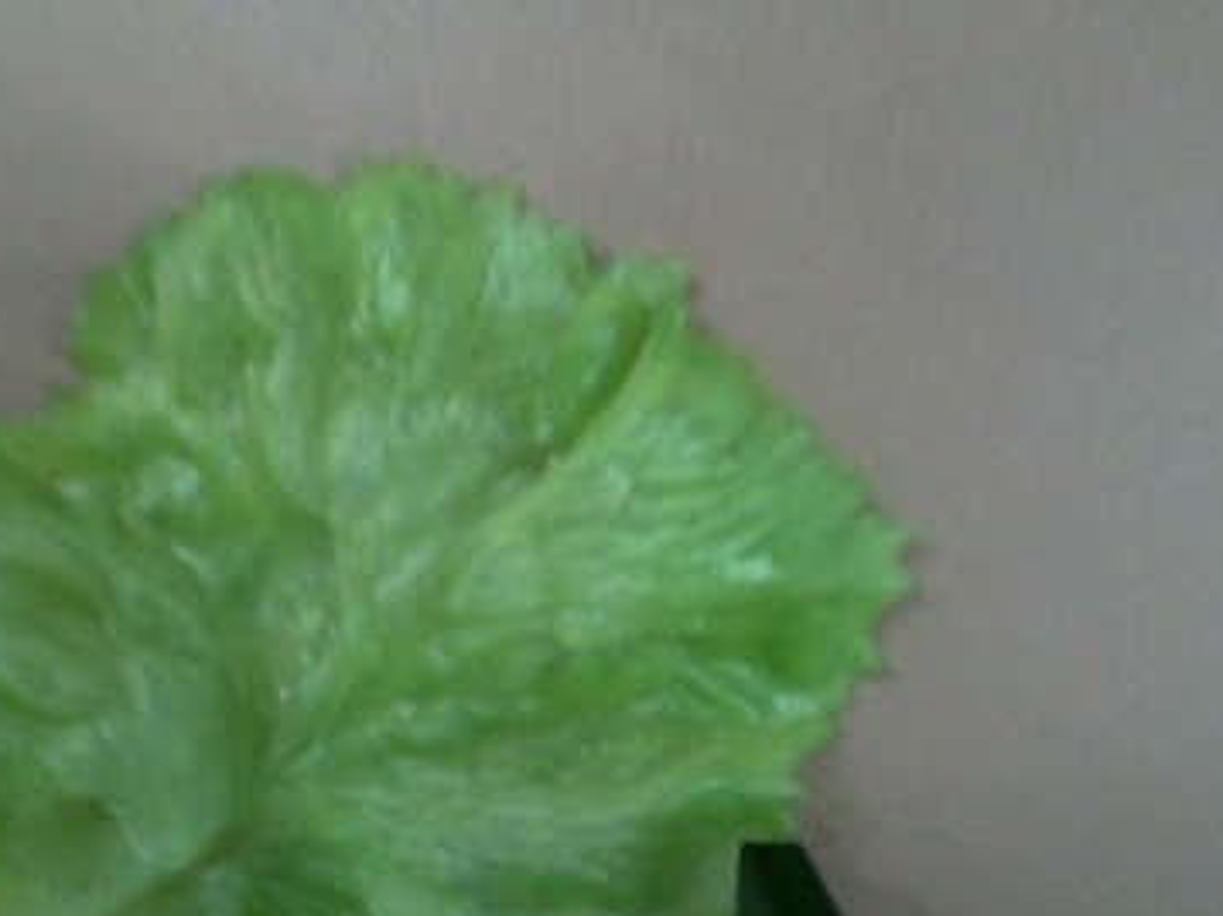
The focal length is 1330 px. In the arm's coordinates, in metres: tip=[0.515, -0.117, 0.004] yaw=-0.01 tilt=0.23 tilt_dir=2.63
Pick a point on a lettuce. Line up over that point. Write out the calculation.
Lettuce: at (356, 671)
Going straight down, the gripper lands at: (365, 869)
Error right in the picture ≈ 0.001 m
Error up in the picture ≈ 0.026 m
Picture right, in the arm's axes = (cos(yaw), sin(yaw)) = (cos(-0.01), sin(-0.01)) = (1.000, -0.010)
Picture up, in the arm's axes = (-sin(yaw), cos(yaw)) = (0.010, 1.000)
Move = error right × picture right + error up × picture up = 0.001 × (1.000, -0.010) + 0.026 × (0.010, 1.000) = (0.001, 0.026) m
Target = tip + move = (0.515, -0.117) + (0.001, 0.026) = (0.516, -0.091) m
Length of the move = √(0.001² + 0.026²) = 0.026 m
Lined up before the move (within 0.02 m)? 0.026 ≥ 0.02, so no
